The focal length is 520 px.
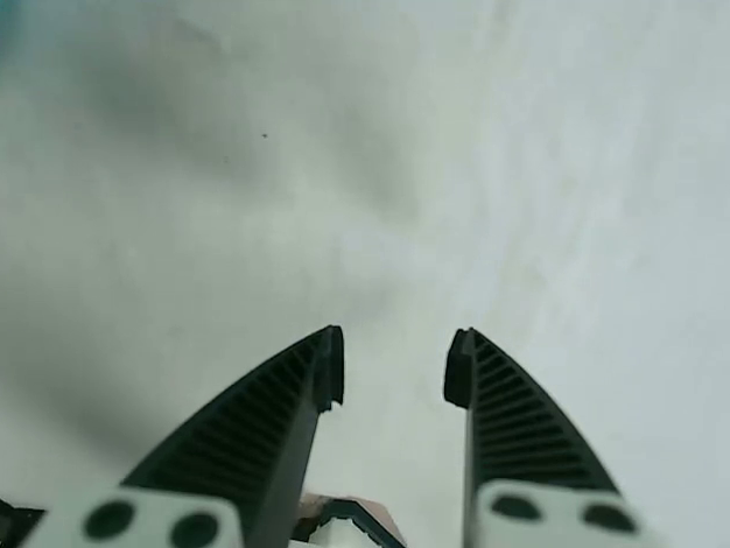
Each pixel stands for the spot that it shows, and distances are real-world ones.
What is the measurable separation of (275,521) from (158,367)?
13.0 centimetres

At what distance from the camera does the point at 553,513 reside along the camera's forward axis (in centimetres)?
7.2

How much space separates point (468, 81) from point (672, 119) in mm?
48

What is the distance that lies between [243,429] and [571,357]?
0.120m

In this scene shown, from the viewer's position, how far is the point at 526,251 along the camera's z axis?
149 millimetres

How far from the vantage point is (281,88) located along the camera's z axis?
12.7cm

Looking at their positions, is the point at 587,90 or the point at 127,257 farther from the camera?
the point at 127,257

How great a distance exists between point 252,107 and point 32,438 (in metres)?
0.207

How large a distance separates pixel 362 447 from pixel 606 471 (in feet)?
0.491

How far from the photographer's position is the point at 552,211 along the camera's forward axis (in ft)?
0.460

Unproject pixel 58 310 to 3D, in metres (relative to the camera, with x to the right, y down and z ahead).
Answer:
(-0.107, 0.013, 0.186)

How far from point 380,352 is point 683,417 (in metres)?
0.112

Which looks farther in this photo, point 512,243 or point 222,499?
point 512,243

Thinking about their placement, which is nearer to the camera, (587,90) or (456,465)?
(587,90)

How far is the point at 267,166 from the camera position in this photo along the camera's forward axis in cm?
14.0

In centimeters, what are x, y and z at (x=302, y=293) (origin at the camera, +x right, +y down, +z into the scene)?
(-2.0, 0.6, 16.9)

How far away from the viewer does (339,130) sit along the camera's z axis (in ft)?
0.432

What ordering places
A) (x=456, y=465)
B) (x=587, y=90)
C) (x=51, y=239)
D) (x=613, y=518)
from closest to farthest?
(x=613, y=518) < (x=587, y=90) < (x=51, y=239) < (x=456, y=465)

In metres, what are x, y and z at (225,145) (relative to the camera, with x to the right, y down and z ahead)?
(-0.036, -0.034, 0.138)

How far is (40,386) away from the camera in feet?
0.711

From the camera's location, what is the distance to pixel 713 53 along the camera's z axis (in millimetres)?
112

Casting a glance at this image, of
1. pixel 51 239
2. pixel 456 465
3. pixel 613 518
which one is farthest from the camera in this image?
pixel 456 465

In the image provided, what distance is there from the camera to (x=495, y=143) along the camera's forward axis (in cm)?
13.0
